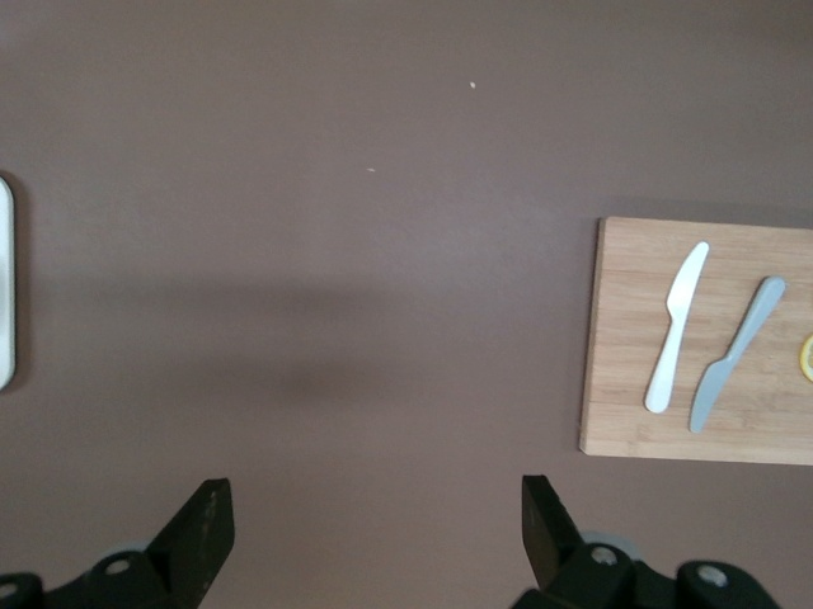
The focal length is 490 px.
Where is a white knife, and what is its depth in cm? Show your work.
Pixel: (684, 284)
Edges: (652, 412), (695, 244)
Apparent span = √((695 - 652)² + (412 - 244)²) = 173 px
Actual span ≈ 16.9 cm
Depth = focal length · actual span / apparent span = 490 · 16.9 / 173 = 47.9 cm
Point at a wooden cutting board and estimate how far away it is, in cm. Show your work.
Pixel: (760, 419)
Edges: (696, 458), (707, 223)
Apparent span = √((707 - 696)² + (458 - 223)²) = 235 px
Actual span ≈ 23.5 cm
Depth = focal length · actual span / apparent span = 490 · 23.5 / 235 = 49.0 cm
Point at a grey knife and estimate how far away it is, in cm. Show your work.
Pixel: (771, 288)
Edges: (690, 422), (777, 277)
Apparent span = √((777 - 690)² + (422 - 277)²) = 169 px
Actual span ≈ 16.5 cm
Depth = focal length · actual span / apparent span = 490 · 16.5 / 169 = 47.8 cm
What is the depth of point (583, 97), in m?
0.475
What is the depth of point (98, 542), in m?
0.497
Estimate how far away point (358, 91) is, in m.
0.469
